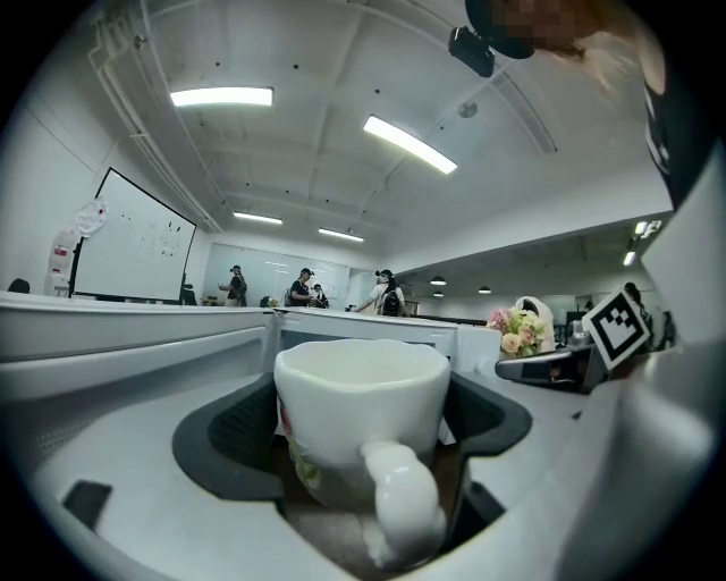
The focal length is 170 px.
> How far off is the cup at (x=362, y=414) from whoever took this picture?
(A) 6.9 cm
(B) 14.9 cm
(A) 6.9 cm
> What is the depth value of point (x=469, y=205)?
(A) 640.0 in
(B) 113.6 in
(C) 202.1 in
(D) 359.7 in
(B) 113.6 in
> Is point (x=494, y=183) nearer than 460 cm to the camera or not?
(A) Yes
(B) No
(A) Yes
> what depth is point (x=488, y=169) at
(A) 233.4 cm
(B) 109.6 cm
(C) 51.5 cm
(A) 233.4 cm
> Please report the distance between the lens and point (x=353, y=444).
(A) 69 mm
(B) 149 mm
(A) 69 mm
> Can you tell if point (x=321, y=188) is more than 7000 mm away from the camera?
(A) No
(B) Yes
(A) No
